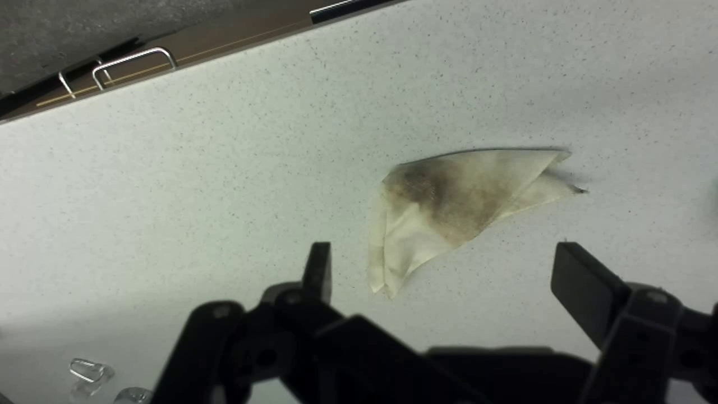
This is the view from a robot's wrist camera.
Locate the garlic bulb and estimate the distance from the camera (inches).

Can't see any garlic bulb.

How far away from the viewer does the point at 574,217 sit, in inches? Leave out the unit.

18.3

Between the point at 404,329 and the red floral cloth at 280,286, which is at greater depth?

No red floral cloth visible.

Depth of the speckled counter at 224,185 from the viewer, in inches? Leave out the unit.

17.8

